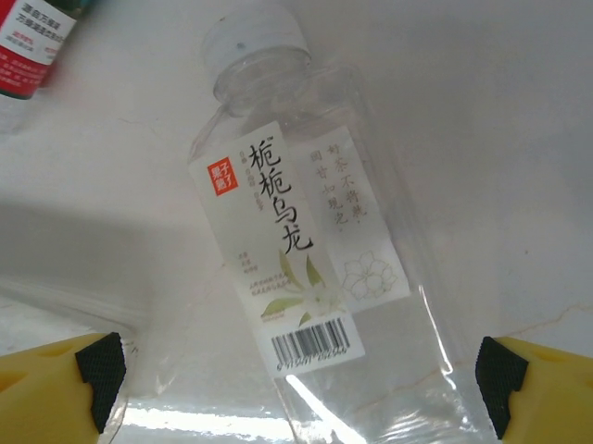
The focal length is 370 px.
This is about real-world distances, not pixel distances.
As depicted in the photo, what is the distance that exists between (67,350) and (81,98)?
0.15 meters

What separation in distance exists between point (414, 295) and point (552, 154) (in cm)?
8.2

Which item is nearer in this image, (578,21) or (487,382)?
(487,382)

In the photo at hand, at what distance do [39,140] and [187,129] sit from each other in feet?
0.27

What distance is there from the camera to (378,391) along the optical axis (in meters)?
0.16

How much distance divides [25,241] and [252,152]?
5.91 inches

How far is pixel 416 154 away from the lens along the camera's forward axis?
157 millimetres

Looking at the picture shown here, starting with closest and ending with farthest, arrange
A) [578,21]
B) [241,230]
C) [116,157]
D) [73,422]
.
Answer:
[73,422] → [241,230] → [578,21] → [116,157]

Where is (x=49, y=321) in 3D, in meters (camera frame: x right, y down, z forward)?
(-0.129, 0.052, 0.190)

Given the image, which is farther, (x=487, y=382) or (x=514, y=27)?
(x=514, y=27)

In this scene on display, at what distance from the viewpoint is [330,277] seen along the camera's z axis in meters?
0.12

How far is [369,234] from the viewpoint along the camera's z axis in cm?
16.2

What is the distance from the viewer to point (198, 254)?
175mm

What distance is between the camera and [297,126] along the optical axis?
165 millimetres

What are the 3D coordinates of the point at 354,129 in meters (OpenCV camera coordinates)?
(0.026, -0.041, 0.161)

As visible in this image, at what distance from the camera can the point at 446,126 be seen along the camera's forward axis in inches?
6.09

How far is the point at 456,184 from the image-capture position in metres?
0.15

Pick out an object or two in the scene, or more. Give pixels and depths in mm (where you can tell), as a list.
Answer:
- pale bench (500, 111): 151 mm
- clear square white-labelled plastic bottle (296, 240)
